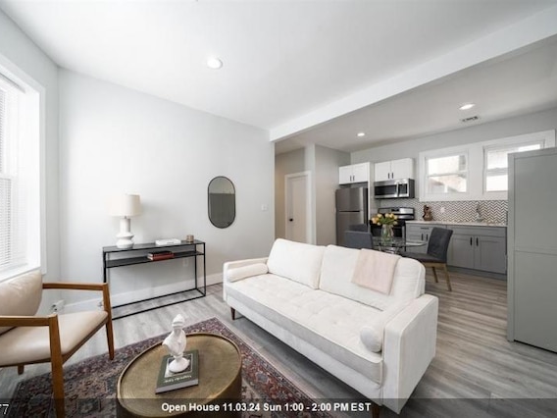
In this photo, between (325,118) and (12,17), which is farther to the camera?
(325,118)

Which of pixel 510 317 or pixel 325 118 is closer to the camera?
pixel 510 317

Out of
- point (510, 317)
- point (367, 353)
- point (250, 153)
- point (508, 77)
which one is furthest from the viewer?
point (250, 153)

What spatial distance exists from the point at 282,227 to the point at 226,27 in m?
4.77

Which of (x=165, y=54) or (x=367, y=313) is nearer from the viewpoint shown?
(x=367, y=313)

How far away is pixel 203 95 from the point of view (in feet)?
9.80

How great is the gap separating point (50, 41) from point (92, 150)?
3.39 ft

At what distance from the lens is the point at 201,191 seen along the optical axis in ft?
11.3

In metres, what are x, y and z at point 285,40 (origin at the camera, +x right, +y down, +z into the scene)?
(0.06, -1.55, 2.04)

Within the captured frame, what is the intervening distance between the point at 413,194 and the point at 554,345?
345 centimetres

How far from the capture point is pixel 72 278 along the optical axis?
238 cm

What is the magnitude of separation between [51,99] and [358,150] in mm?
5894

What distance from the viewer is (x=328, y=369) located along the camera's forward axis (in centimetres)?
142

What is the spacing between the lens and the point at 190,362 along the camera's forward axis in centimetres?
111

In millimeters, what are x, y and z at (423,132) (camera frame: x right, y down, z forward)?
(2929, -1550, 4645)

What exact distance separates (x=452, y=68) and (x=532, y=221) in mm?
1572

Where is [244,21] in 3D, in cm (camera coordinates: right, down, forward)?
(-28, -155, 181)

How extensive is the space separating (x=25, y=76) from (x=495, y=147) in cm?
653

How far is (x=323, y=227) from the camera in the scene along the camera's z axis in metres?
5.45

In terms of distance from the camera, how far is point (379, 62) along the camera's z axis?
7.78ft

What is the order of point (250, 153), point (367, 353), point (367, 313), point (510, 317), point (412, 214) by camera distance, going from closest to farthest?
point (367, 353) → point (367, 313) → point (510, 317) → point (250, 153) → point (412, 214)

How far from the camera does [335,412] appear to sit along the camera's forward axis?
1.32 metres

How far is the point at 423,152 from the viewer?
4870mm
